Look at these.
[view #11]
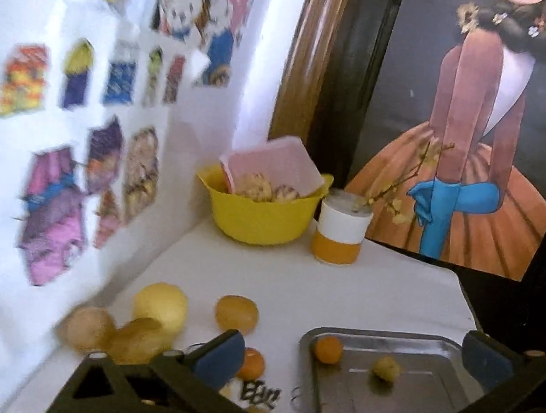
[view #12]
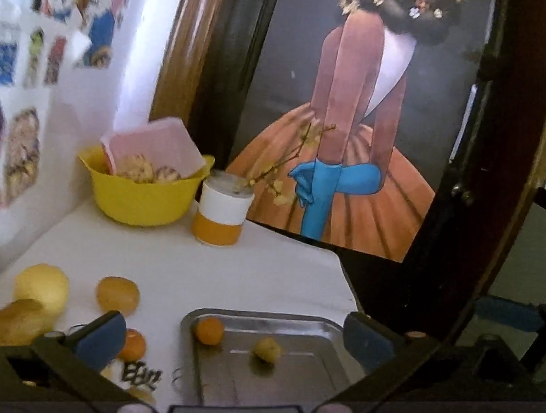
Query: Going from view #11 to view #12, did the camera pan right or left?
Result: right
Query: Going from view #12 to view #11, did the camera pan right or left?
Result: left
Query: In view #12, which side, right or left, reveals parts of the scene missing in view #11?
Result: right
